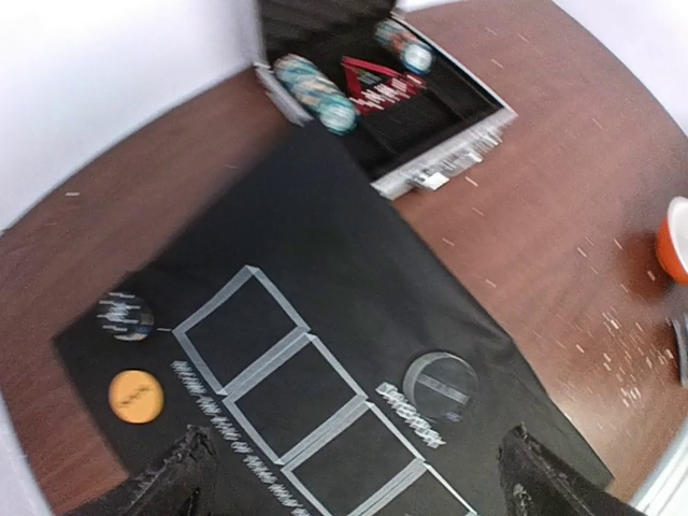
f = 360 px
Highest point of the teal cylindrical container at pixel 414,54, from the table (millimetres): 44
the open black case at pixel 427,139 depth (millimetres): 361
